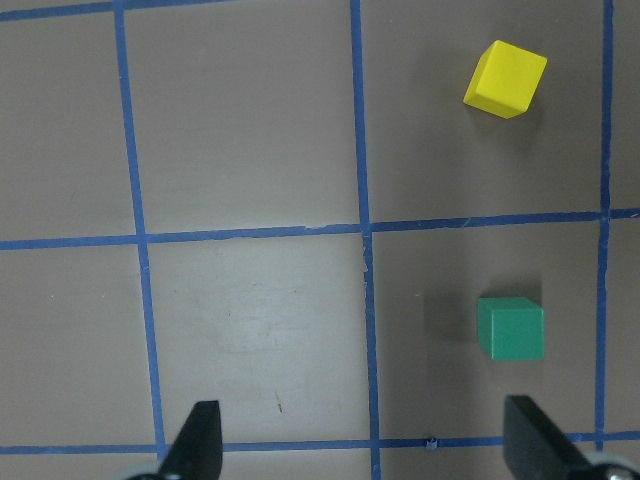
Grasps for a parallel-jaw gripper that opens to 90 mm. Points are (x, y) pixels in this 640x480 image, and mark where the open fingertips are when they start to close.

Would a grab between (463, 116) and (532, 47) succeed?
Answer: Yes

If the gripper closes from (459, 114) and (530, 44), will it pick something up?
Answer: Yes

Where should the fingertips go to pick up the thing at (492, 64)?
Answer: [[464, 69], [534, 98]]

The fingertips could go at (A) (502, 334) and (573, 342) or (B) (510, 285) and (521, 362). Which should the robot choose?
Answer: B

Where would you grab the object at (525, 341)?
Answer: [[465, 327], [547, 320]]

